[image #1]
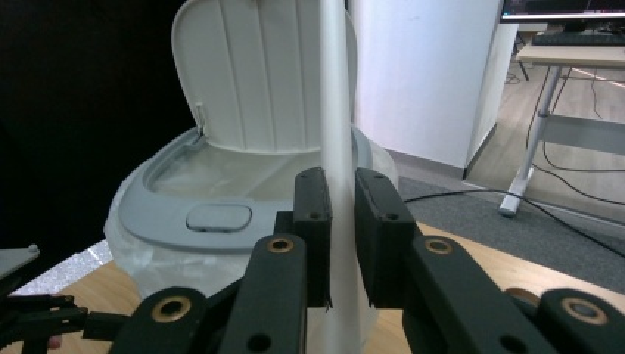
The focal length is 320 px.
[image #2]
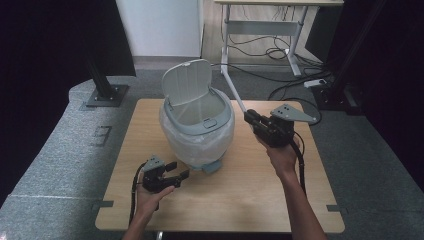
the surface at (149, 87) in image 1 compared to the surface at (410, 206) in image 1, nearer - the surface at (149, 87) in image 1
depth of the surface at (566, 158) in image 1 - 1.88 metres
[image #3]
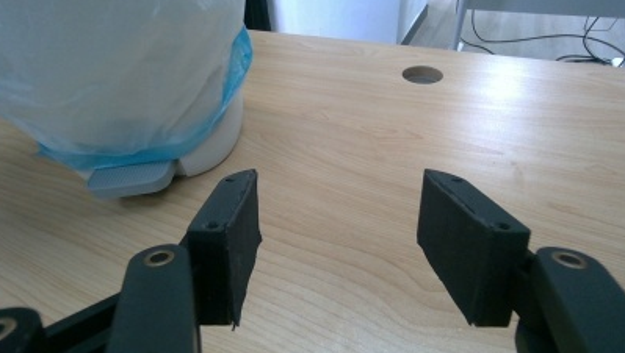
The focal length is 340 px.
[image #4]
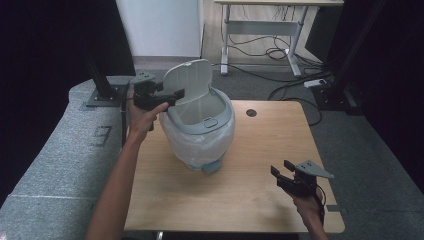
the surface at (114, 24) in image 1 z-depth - 1.04 metres
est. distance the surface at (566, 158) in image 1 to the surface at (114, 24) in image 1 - 2.34 metres
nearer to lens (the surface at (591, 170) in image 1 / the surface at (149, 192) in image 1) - the surface at (149, 192) in image 1
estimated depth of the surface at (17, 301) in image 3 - 0.23 metres
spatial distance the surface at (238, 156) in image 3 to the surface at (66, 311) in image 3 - 0.18 metres
